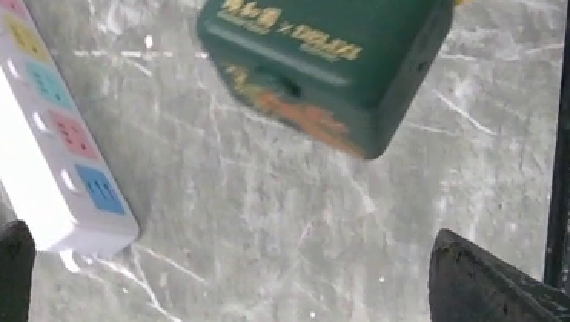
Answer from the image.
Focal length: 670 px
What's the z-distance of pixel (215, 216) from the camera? 16.0 inches.
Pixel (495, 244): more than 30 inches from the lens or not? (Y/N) N.
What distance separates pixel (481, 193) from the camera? 14.0 inches.
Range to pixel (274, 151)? 15.7 inches.
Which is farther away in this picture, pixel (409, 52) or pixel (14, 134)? Pixel (14, 134).
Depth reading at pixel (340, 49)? 6.6 inches.
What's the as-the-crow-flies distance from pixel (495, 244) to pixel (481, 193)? 1.1 inches.
